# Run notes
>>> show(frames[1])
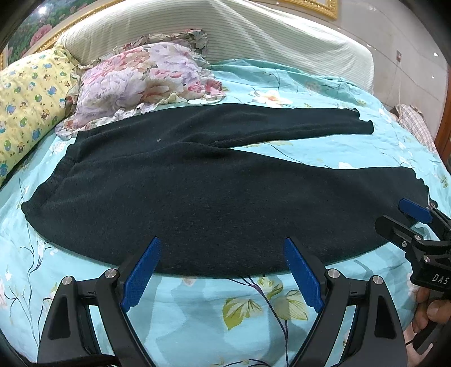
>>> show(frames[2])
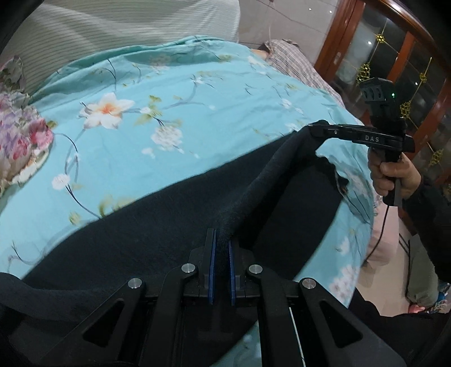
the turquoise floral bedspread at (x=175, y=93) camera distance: 31.0 cm.
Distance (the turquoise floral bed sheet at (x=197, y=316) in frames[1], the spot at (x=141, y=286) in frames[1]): 5.3 cm.
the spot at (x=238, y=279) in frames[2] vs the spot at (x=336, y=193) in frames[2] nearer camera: The spot at (x=238, y=279) in frames[2].
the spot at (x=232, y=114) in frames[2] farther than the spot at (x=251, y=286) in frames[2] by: 23.6 cm.
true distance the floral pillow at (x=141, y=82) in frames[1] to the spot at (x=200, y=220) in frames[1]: 38.1 cm.
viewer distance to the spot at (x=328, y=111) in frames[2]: 41.7 cm.
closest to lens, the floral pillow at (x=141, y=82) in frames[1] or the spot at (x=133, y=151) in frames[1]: The spot at (x=133, y=151) in frames[1].
